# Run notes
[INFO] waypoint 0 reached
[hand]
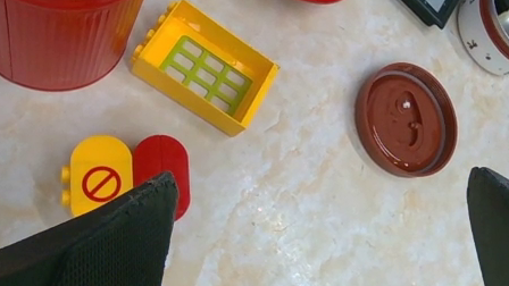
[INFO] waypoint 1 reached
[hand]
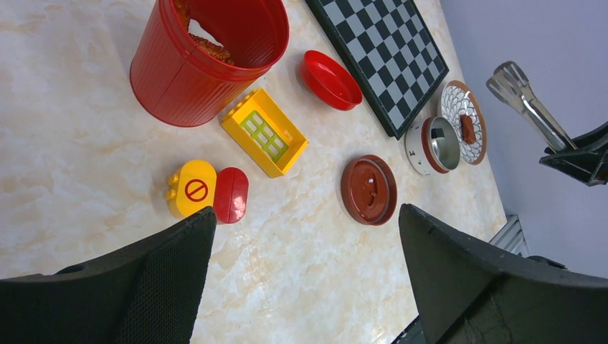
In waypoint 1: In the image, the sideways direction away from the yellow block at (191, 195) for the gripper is right.
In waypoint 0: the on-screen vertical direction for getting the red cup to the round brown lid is down
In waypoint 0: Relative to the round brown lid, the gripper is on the left.
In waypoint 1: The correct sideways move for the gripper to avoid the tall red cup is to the right.
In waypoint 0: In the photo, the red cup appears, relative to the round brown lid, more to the left.
